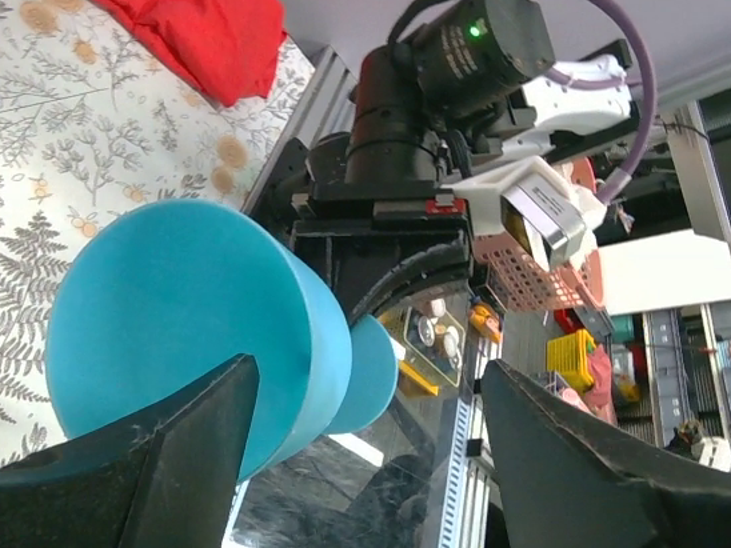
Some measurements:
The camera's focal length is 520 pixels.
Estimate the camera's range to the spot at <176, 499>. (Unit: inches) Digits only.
3.4
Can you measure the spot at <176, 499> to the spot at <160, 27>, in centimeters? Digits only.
54.1
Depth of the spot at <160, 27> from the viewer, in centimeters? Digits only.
51.8
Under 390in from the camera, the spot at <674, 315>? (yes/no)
Yes
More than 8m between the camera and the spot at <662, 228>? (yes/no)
No
